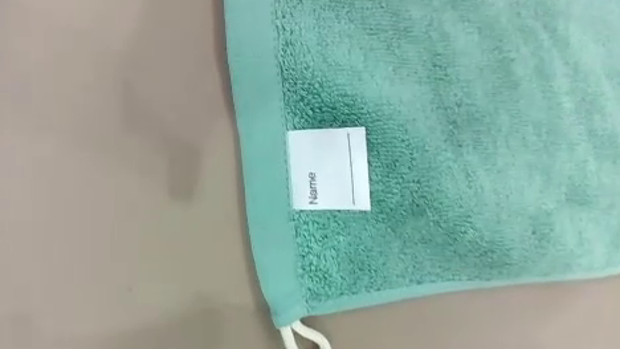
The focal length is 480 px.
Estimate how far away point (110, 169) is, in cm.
18.3
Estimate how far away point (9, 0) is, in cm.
15.4
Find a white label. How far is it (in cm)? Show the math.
Location: (329, 169)
Endpoints: (326, 129), (330, 210)
Span in pixels = √((330 - 326)² + (210 - 129)²) = 81 px
Actual span ≈ 3.3 cm
Distance = focal length · actual span / span in pixels = 480 · 3.3 / 81 = 19.6 cm
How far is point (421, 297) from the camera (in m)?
0.220
